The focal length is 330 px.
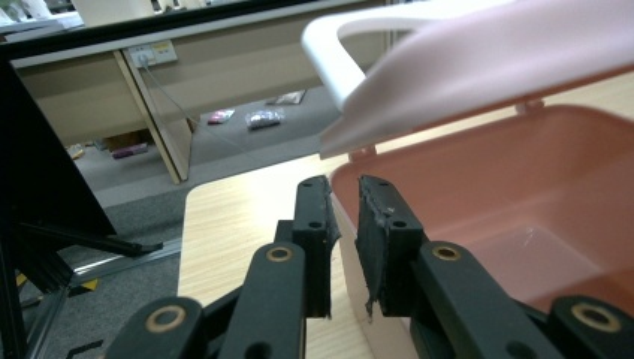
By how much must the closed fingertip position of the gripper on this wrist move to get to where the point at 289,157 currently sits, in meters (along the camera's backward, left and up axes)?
(-1.605, 0.153, 0.124)

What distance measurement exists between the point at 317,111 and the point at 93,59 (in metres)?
1.253

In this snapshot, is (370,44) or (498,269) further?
(370,44)

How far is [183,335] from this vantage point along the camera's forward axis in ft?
0.166

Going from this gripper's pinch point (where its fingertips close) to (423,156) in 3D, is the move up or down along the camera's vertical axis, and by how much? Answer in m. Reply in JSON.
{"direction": "up", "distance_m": 0.025}

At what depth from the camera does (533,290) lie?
26.8 centimetres

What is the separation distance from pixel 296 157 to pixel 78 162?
1.416 meters

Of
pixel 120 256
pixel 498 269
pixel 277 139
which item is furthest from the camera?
pixel 277 139

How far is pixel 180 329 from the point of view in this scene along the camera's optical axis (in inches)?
2.04

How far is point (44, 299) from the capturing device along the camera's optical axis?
112.0 cm

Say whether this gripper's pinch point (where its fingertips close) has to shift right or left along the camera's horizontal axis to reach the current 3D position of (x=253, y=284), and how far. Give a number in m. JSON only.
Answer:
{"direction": "left", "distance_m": 0.021}

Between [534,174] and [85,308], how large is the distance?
1335 millimetres

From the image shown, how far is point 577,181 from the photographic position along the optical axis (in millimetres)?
272

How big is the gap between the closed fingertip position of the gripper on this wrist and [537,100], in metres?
0.231

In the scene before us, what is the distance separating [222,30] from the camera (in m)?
1.345

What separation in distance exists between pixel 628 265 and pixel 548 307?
68mm

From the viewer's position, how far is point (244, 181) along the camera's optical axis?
46.2 centimetres

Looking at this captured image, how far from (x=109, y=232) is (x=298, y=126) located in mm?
1168

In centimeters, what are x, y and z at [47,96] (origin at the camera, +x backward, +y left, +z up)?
(-130.6, 109.4, 33.8)

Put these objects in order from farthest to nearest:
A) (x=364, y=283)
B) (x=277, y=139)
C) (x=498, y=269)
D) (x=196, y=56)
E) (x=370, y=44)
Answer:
(x=277, y=139), (x=370, y=44), (x=196, y=56), (x=498, y=269), (x=364, y=283)

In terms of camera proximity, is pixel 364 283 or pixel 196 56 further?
pixel 196 56

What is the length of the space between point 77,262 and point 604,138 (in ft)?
5.147

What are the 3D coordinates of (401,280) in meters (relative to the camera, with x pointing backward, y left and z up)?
(-0.078, -0.020, -0.024)

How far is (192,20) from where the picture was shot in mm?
893

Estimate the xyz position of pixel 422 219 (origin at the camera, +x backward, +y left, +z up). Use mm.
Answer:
(-281, -92, -34)

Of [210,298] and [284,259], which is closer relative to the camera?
[284,259]

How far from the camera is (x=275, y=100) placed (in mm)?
2334
